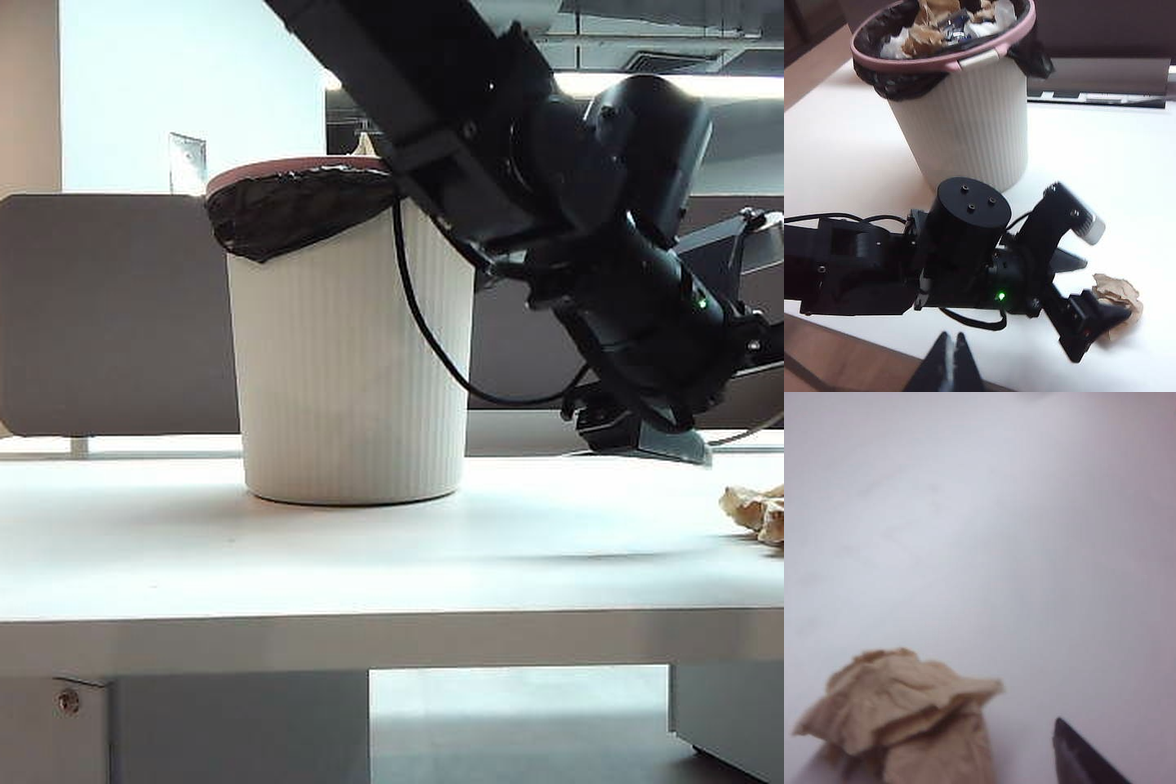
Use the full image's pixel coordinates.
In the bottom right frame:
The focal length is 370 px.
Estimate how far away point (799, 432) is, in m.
0.239
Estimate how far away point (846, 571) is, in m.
0.191
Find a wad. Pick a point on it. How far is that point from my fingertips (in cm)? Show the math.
Where the fingertips would meet: at (909, 737), depth: about 9.5 cm
Wad: at (905, 706), depth: about 12.2 cm
Forward = object depth - fingertip depth = 12.2 - 9.5 = 2.7 cm
Right of the fingertips: about -0.4 cm
Down from the fingertips: about 0.1 cm
Straight-line distance = sqrt(forward^2 + right^2 + down^2) = sqrt(2.7^2 + (-0.4)^2 + 0.1^2) = 2.7 cm
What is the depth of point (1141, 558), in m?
0.241
